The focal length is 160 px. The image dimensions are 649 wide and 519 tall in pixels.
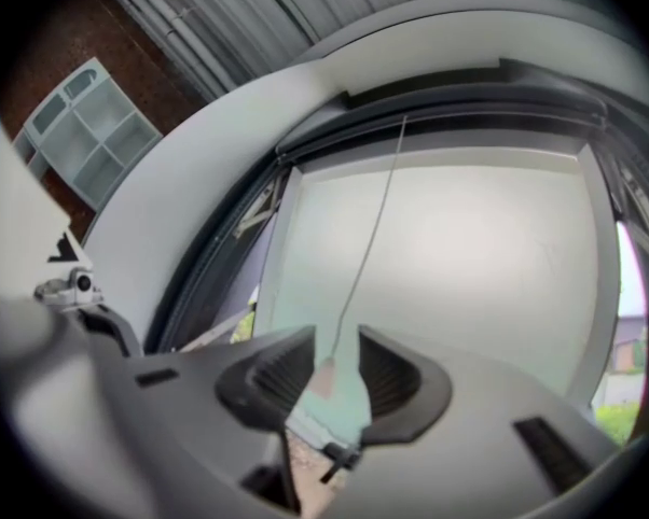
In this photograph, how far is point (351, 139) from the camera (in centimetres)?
31.8

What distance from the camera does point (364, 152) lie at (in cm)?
34.9

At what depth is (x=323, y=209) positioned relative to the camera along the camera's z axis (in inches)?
17.68

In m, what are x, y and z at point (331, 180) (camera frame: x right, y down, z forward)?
(0.020, -0.238, 0.454)

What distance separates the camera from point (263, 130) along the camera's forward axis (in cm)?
46.5

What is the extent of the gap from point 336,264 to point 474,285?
287 millimetres

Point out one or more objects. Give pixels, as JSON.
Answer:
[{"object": "cord", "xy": [375, 226]}]

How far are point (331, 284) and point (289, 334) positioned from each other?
0.298 m

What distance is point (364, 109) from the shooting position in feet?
0.867

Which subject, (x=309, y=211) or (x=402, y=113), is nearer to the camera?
(x=402, y=113)

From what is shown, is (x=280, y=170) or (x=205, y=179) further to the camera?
(x=280, y=170)

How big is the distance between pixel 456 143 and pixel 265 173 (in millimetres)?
502

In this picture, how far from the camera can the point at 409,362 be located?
60 mm

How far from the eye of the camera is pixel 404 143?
279 mm

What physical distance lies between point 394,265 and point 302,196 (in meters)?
0.380

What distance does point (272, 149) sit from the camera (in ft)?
1.559

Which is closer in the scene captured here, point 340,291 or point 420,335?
point 420,335

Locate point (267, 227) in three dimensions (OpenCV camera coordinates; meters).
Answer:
(-0.184, -0.102, 0.506)
